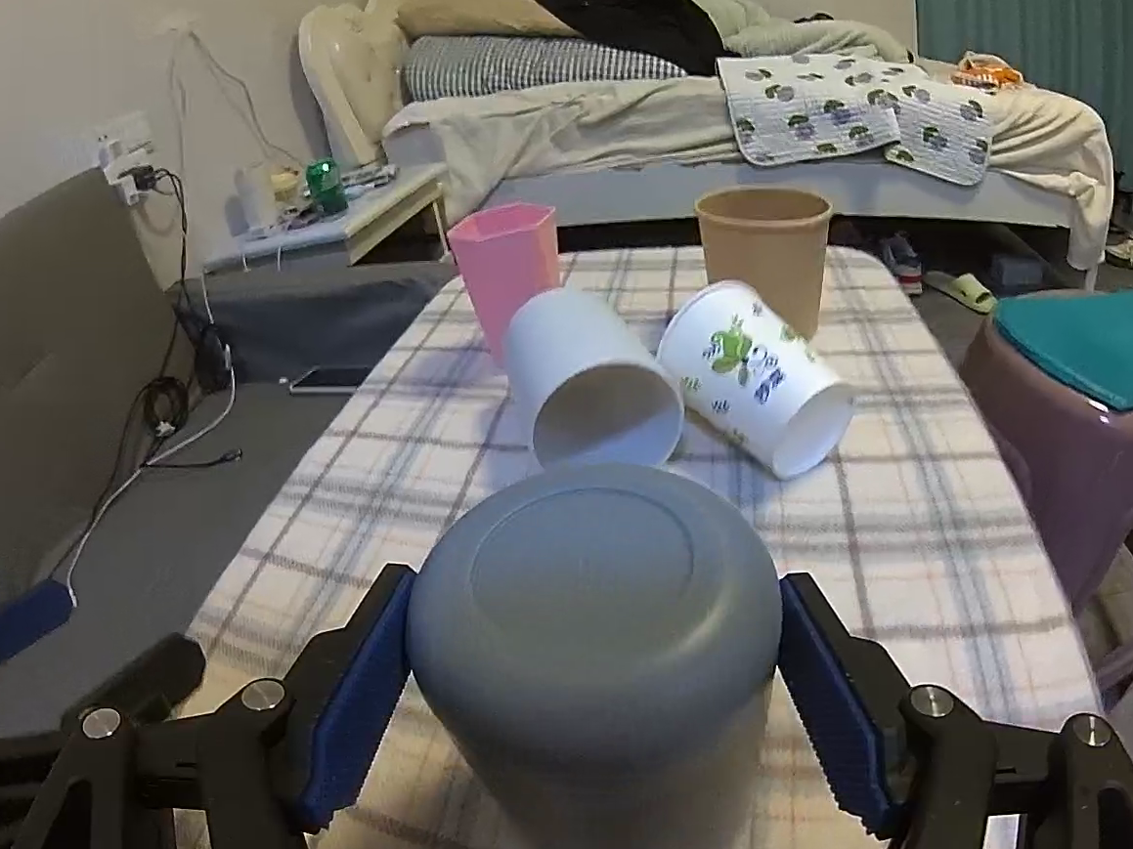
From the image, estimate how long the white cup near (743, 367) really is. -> 9.9 cm
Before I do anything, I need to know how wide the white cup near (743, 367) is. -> 5.7 cm
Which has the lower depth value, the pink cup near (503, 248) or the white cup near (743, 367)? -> the white cup
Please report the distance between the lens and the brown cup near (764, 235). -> 32.2 cm
